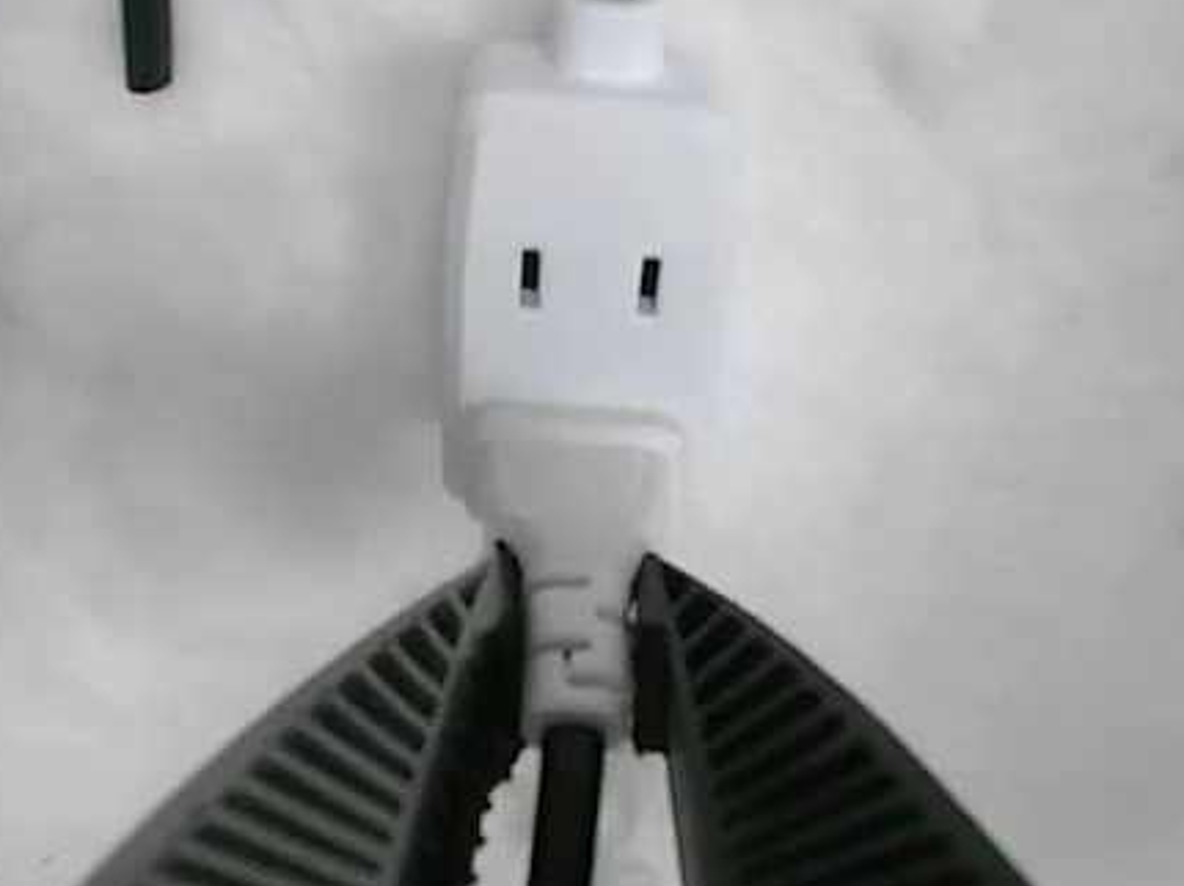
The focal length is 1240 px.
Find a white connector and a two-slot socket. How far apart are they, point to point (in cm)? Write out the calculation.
White connector: pixel (593, 221), depth ≈ 12.0 cm
Two-slot socket: pixel (530, 257), depth ≈ 12.2 cm
Difference across the image ≈ 0.7 cm
Depth difference = 12.2 - 12.0 = 0.2 cm
Distance = √(difference across the image² + depth difference²) = √(0.7² + 0.2²) = 0.7 cm
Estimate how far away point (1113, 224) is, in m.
0.137
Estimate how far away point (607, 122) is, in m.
0.117
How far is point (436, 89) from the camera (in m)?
0.126
